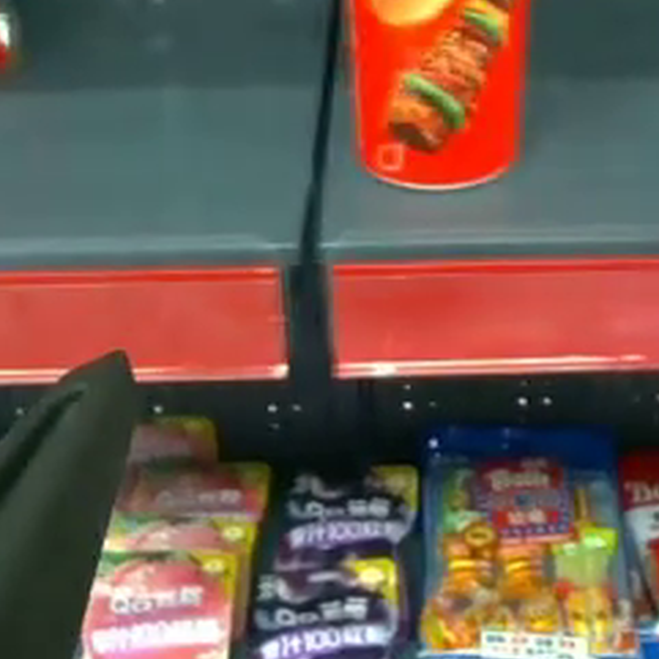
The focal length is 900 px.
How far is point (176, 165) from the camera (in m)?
0.36
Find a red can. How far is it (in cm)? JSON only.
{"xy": [438, 42], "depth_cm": 30.5}
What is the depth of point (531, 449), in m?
0.74
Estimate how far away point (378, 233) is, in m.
0.32
